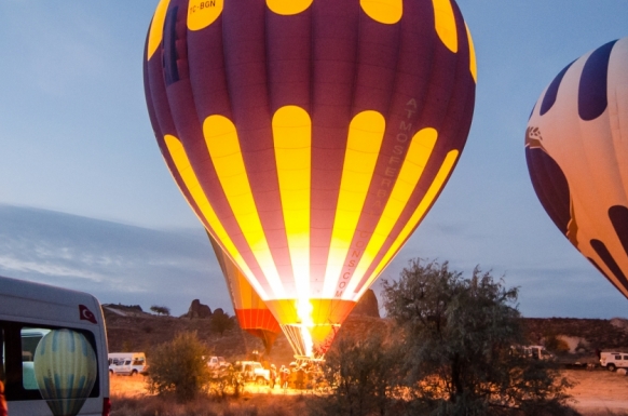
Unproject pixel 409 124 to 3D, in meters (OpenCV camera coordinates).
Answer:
(2.81, -2.44, 20.74)

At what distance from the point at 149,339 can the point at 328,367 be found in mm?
47403

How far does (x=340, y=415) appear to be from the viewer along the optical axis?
14.4 metres

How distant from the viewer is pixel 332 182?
2063cm

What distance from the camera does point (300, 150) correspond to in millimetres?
20417

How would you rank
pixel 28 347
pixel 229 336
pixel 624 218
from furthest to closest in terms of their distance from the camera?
pixel 229 336
pixel 624 218
pixel 28 347

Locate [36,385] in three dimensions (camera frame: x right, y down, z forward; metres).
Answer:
(-2.31, 1.47, 5.94)

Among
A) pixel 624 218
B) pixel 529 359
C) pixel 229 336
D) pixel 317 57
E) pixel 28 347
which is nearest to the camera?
pixel 28 347

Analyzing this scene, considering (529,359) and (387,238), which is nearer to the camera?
(529,359)

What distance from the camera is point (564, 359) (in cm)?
3912

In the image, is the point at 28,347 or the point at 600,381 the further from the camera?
the point at 600,381

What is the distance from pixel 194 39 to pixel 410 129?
22.4 ft

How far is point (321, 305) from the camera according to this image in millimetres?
21030

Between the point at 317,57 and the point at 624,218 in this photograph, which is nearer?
the point at 317,57

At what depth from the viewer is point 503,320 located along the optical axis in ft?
44.2

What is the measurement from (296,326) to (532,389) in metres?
9.35

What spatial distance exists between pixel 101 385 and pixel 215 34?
1529 centimetres

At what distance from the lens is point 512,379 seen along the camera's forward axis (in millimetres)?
13403

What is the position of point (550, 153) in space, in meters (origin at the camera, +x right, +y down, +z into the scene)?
(8.94, -2.04, 26.36)

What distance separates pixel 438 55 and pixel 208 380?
12282mm

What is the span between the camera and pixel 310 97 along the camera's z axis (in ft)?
66.0

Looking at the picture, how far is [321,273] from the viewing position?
21.0m

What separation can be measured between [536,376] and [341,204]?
891 centimetres
